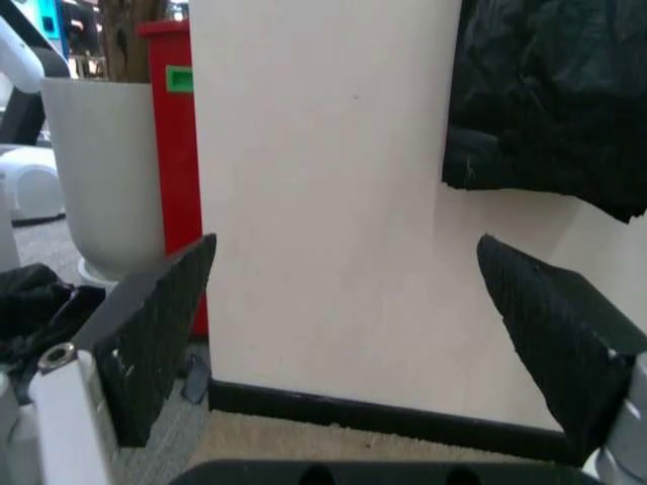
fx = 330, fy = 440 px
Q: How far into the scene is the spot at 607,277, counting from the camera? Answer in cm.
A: Roughly 53.6 cm
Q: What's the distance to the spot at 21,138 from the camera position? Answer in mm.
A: Roughly 1531 mm
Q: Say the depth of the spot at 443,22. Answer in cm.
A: Roughly 47.6 cm
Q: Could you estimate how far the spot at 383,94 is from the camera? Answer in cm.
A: Roughly 51.2 cm
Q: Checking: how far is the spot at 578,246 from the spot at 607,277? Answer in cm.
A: Roughly 6.5 cm
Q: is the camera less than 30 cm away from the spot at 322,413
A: No
